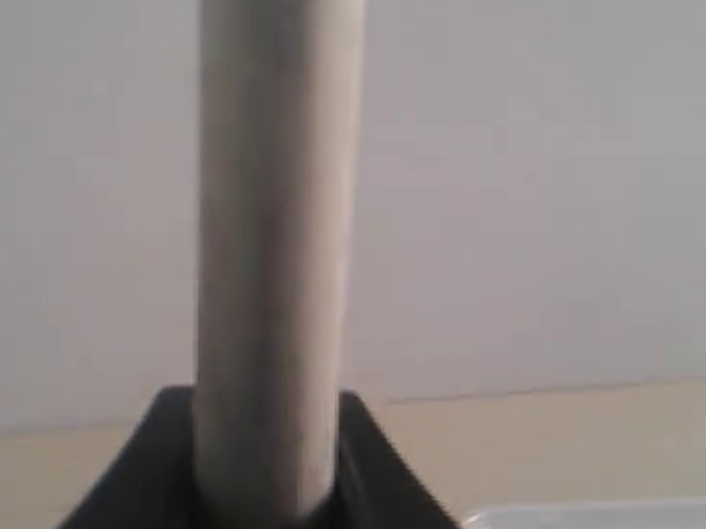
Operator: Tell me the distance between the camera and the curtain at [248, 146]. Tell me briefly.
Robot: I can't tell, because I don't see any curtain.
